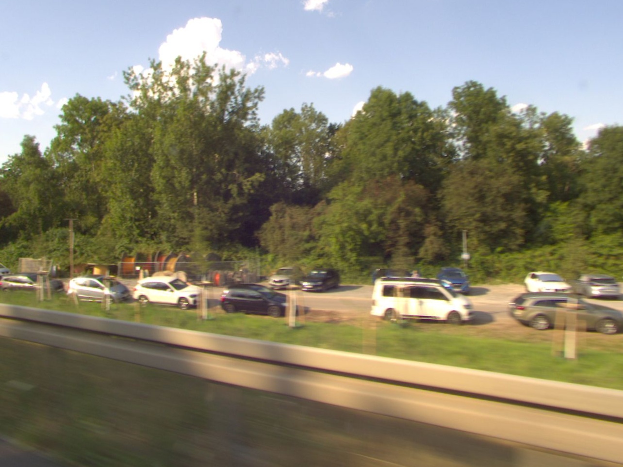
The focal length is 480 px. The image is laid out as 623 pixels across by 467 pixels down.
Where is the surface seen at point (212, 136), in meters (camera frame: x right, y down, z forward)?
(-11.04, -10.41, 52.10)

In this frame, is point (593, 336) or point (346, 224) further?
point (346, 224)

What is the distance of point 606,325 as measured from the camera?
2225 cm

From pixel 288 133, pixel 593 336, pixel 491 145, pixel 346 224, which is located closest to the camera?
pixel 593 336

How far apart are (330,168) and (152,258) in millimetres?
25584

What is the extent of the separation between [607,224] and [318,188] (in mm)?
28689

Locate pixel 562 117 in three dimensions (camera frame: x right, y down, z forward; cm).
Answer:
(2541, -1140, 5024)

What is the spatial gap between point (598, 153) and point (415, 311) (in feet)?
105

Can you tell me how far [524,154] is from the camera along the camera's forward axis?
42854mm

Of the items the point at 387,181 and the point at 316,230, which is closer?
the point at 316,230

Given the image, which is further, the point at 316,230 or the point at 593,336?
the point at 316,230

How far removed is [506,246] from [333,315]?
22451mm

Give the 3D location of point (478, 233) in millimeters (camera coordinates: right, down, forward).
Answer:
(14096, 48, 41533)

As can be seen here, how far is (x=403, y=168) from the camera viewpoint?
44.8 metres

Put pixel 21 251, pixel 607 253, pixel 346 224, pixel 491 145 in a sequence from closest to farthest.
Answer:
1. pixel 346 224
2. pixel 607 253
3. pixel 21 251
4. pixel 491 145

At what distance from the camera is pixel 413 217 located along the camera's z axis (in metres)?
40.0

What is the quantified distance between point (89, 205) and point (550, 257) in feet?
157

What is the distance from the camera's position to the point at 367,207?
40.4 meters

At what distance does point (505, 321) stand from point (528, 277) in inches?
642

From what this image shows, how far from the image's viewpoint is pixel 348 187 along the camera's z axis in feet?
156

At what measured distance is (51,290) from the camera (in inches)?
1221

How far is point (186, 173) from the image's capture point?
42660mm

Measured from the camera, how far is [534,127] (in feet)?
174
